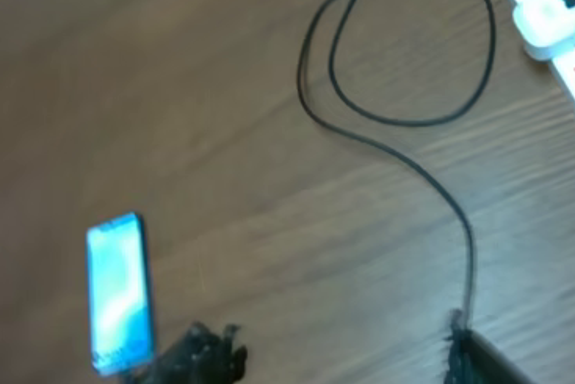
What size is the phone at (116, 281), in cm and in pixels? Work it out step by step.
Physical size ≈ 16.4 cm
Edges: (111, 220), (124, 370)
Size in pixels = sqrt((124 - 111)^2 + (370 - 220)^2) = 151 px
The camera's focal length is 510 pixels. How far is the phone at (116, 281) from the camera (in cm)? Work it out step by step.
Depth = focal length * physical size / size in pixels = 510 * 16.4 / 151 = 55.4 cm
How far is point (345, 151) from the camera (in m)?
0.507
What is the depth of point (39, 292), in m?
0.597
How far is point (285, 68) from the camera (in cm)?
56.6
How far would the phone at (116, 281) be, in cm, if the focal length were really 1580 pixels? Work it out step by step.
Depth = focal length * physical size / size in pixels = 1580 * 16.4 / 151 = 171.6 cm
